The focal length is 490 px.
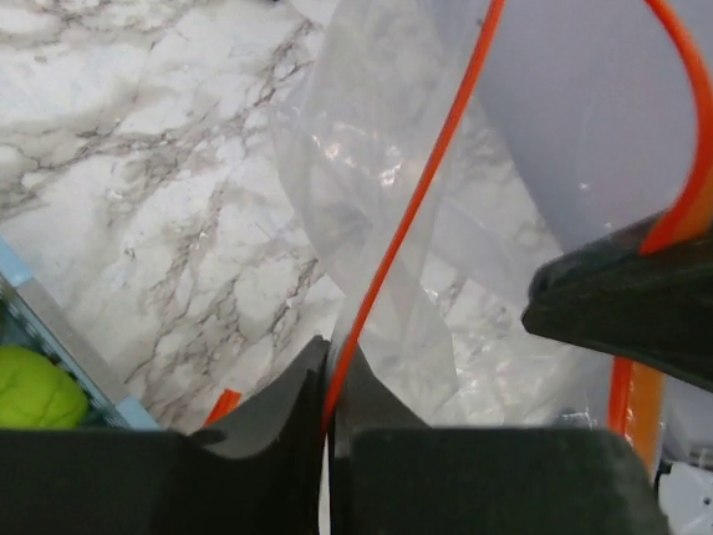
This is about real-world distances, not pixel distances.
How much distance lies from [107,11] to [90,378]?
0.297 meters

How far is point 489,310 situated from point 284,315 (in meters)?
0.262

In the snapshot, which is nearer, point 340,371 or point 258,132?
point 340,371

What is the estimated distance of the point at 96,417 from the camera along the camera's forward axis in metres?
0.290

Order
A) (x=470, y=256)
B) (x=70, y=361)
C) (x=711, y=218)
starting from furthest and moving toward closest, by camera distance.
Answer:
1. (x=470, y=256)
2. (x=70, y=361)
3. (x=711, y=218)

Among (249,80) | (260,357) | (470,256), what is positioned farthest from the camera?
(470,256)

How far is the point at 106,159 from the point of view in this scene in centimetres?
36.4

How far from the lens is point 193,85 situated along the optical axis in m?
0.416

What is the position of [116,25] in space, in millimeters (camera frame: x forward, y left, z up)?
(389, 191, 192)

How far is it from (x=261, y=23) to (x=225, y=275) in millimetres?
249

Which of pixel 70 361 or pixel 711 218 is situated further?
pixel 70 361

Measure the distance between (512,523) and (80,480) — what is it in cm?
2.7

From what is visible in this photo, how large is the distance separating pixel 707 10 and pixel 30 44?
59.0cm

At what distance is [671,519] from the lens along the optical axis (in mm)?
406

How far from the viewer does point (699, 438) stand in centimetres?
74.1

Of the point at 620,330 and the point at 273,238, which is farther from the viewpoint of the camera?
the point at 273,238

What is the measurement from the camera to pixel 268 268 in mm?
420

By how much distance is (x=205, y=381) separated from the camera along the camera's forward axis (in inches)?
14.60

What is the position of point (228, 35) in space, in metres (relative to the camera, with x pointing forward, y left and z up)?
(0.445, 0.116, 0.210)

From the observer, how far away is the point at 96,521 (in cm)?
2.9

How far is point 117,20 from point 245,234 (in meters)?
0.196

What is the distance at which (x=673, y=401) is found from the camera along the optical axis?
73.5 centimetres

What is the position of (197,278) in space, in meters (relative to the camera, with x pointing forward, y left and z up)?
(0.384, 0.126, -0.008)
